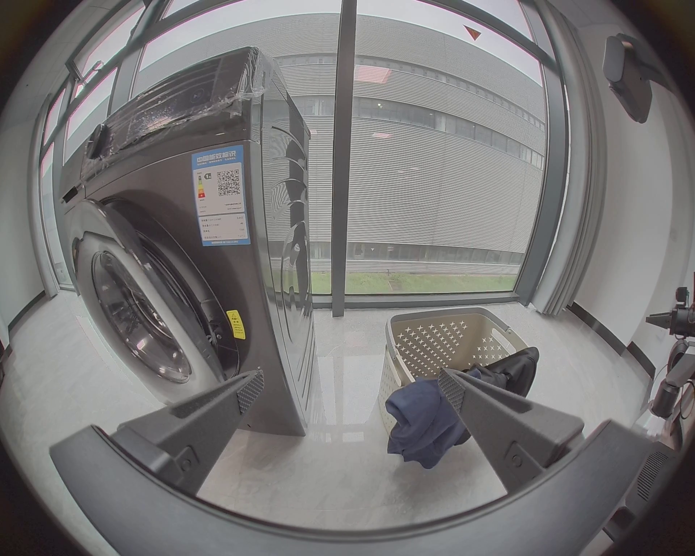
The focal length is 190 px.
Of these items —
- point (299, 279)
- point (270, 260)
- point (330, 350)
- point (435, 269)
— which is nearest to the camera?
point (270, 260)

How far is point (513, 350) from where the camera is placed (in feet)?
1.326

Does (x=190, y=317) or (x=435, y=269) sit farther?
(x=435, y=269)

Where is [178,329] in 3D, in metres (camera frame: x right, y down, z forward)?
(-0.187, 0.057, 0.162)

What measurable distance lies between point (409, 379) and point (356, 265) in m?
0.806

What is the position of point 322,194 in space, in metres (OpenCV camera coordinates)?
(-0.118, -0.400, 0.853)

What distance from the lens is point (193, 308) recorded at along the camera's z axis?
0.801 feet

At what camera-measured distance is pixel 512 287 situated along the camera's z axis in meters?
1.254

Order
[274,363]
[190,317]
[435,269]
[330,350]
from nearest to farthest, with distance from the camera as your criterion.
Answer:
[190,317] < [274,363] < [330,350] < [435,269]

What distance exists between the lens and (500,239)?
105.9cm

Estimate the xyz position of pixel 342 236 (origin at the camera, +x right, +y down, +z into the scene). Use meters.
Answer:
(-0.022, -0.186, 0.836)

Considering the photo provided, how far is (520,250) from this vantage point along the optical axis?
1.108 m

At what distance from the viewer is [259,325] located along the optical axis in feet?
0.824

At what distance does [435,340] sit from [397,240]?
620 mm

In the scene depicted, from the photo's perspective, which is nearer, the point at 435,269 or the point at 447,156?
the point at 447,156

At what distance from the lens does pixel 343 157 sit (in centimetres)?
68.9

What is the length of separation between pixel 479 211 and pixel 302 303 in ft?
3.782

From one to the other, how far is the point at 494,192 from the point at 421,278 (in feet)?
2.376

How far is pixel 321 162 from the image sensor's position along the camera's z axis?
0.789 m

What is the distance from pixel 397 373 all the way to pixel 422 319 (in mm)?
198

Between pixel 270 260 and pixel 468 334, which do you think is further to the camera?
pixel 468 334

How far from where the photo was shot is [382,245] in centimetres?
103.2

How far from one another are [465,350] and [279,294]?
65.6cm
